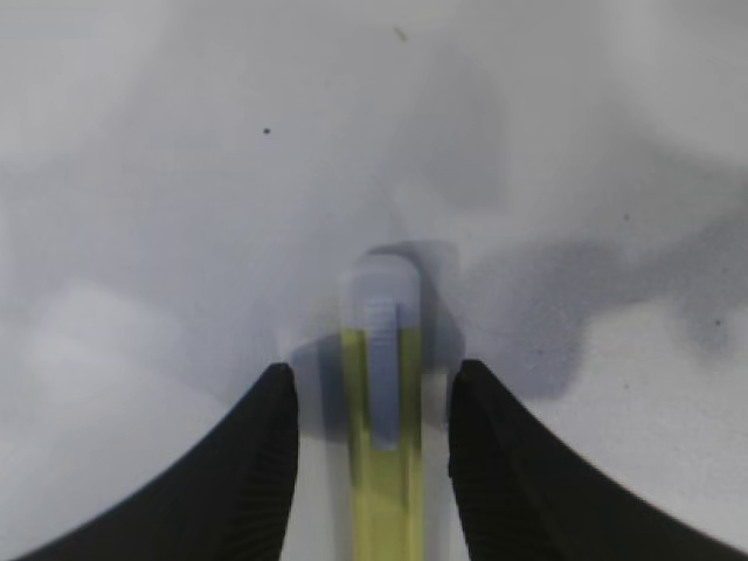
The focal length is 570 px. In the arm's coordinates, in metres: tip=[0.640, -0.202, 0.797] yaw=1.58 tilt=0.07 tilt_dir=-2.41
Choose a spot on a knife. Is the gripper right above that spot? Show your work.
Knife: at (383, 399)
Spot straight below the gripper: (371, 379)
Gap right in the image ≈ 0.002 m
Gap up in the image ≈ 0.002 m
Image right, in the arm's axes = (cos(yaw), sin(yaw)) = (cos(1.58), sin(1.58)) = (-0.009, 1.000)
Image up, in the arm's axes = (-sin(yaw), cos(yaw)) = (-1.000, -0.009)
Move = gap right × image right + gap up × image up = 0.002 × (-0.009, 1.000) + 0.002 × (-1.000, -0.009) = (-0.002, 0.002) m
Goal = tip + move = (0.640, -0.202) + (-0.002, 0.002) = (0.638, -0.200) m
Length of the move = √((-0.002)² + 0.002²) = 0.003 m
Lined up (within 0.02 m)? 0.003 < 0.02, so yes
